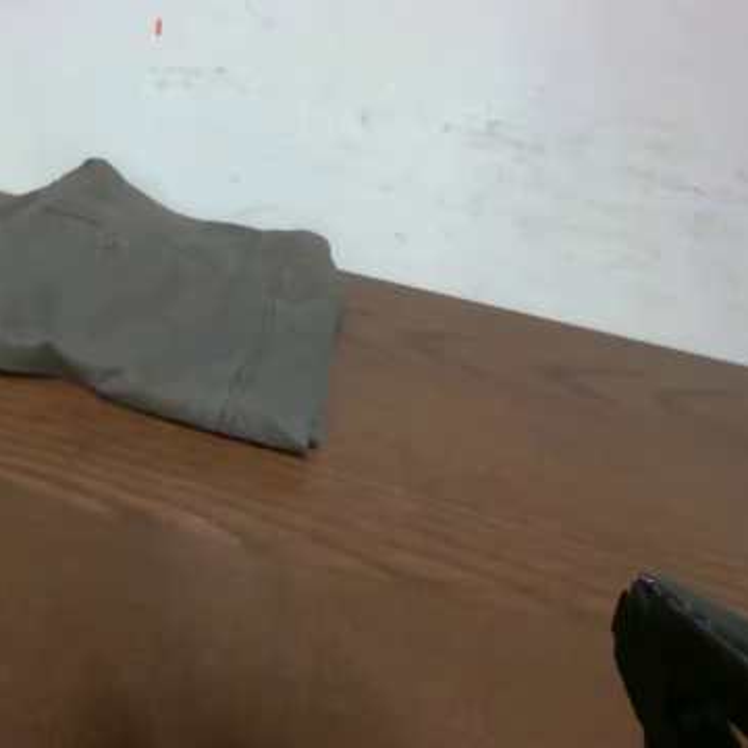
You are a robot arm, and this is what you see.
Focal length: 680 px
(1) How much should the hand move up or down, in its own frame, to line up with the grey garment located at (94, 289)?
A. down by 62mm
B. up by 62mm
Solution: A
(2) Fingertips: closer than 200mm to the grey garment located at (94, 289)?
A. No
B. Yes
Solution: A
